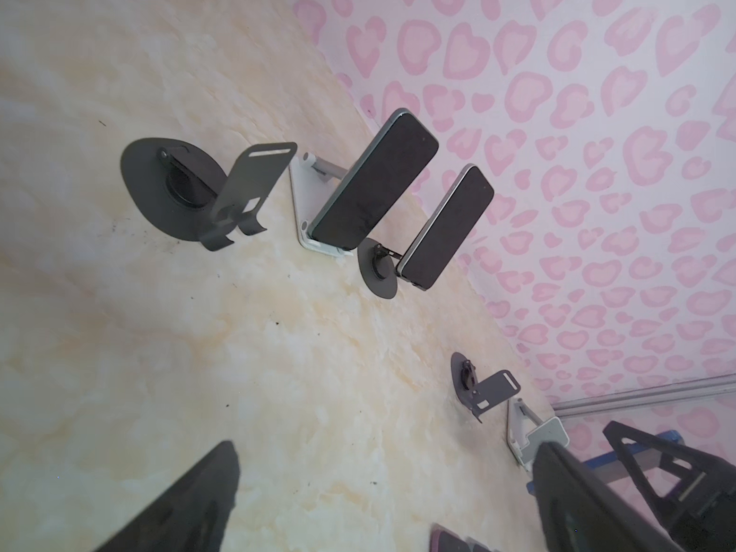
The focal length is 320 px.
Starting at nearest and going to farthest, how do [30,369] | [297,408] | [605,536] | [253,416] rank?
1. [605,536]
2. [30,369]
3. [253,416]
4. [297,408]

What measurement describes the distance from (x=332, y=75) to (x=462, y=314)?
0.459m

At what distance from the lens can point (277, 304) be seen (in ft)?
0.956

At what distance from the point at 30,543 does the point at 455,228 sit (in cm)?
38.6

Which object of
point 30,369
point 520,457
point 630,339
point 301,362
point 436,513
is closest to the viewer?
point 30,369

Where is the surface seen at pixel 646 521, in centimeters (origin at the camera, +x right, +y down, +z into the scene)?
(5.8, 4.8, 6.3)

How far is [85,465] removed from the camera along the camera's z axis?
0.168m

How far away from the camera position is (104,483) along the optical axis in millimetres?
171

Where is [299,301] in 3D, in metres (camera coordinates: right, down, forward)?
(-0.065, 0.024, 0.312)

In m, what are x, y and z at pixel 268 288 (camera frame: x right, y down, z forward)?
(-0.088, 0.010, 0.290)

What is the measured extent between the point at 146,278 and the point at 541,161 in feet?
2.010

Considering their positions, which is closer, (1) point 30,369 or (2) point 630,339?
(1) point 30,369

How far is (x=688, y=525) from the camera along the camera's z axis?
8.91 inches

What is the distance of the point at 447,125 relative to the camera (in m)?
0.574

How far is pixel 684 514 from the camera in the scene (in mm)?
223

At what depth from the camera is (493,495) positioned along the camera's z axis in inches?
18.31

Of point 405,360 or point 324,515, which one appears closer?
point 324,515

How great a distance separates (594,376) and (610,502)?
0.968m

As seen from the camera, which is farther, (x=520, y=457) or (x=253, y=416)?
(x=520, y=457)

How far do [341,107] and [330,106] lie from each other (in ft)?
0.104

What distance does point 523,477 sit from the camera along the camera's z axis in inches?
22.46

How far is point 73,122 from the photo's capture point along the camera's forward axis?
0.219 meters

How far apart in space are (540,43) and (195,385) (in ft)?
2.000
